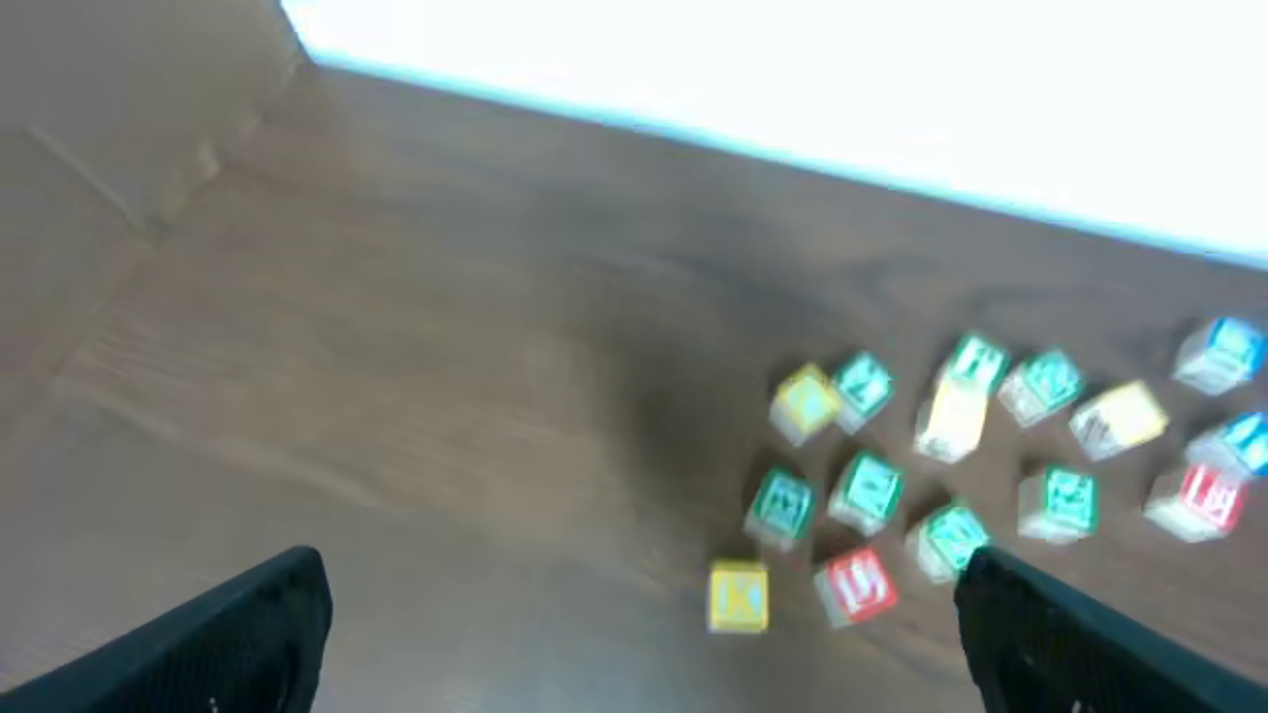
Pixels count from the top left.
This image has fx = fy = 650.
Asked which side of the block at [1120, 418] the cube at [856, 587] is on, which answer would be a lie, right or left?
right
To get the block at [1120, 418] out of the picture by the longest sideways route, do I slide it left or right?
left
